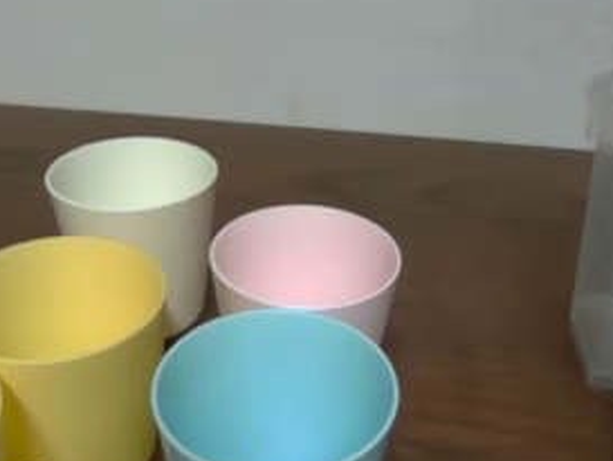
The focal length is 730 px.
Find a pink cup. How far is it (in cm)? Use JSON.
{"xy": [299, 257], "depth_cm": 36.8}
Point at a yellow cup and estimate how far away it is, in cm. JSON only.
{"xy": [50, 309], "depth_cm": 31.3}
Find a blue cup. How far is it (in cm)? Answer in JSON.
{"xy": [275, 383], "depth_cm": 27.8}
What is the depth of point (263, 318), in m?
0.27
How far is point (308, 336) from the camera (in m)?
0.27
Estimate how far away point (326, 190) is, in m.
0.52
